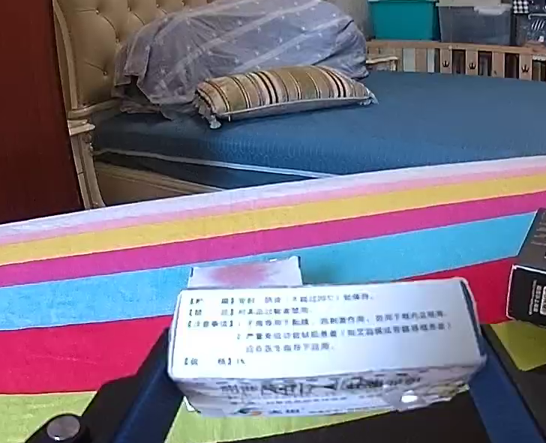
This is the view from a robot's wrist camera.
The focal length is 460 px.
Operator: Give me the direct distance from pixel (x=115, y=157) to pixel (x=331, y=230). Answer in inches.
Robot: Around 62.5 in
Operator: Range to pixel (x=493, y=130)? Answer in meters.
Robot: Around 1.125 m
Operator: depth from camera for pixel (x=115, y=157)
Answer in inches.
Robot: Around 70.4 in
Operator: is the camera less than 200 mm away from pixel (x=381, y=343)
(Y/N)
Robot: Y
